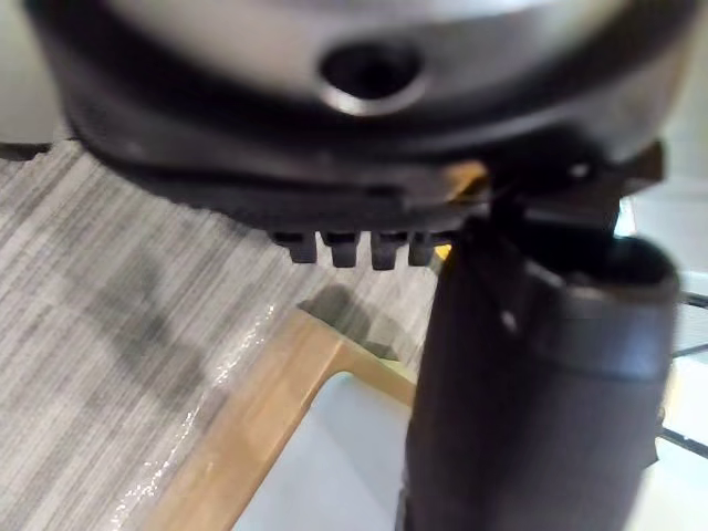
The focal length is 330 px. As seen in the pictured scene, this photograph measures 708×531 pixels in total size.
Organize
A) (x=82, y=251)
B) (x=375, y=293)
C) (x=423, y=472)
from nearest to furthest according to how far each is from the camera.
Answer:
(x=423, y=472) < (x=82, y=251) < (x=375, y=293)

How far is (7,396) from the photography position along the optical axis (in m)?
0.52

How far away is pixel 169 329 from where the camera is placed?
634 millimetres

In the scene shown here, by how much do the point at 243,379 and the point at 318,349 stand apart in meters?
0.21

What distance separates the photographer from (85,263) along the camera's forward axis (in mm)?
537

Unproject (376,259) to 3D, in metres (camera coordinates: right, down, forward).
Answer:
(0.003, -0.009, 0.125)

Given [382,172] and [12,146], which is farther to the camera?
[12,146]

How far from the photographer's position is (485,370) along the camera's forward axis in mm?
48

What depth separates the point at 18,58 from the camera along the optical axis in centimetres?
9.5

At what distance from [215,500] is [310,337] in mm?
338

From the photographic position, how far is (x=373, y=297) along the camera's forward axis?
883mm

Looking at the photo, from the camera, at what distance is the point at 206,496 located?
61.7cm

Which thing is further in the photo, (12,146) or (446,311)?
(12,146)

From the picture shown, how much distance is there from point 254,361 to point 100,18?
0.72m

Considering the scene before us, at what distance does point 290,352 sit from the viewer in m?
0.65

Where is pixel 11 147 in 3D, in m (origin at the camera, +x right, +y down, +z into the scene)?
(-0.158, -0.060, 0.141)

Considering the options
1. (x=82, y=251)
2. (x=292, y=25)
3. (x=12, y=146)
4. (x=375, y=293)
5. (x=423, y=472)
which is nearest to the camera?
(x=292, y=25)

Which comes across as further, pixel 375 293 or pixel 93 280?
pixel 375 293

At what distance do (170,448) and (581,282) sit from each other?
0.87m

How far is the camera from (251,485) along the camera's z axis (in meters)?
0.56

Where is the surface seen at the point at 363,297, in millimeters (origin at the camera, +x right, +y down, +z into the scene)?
(-13, 37, 863)

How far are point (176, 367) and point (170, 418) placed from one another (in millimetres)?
116

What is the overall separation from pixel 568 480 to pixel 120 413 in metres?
0.80
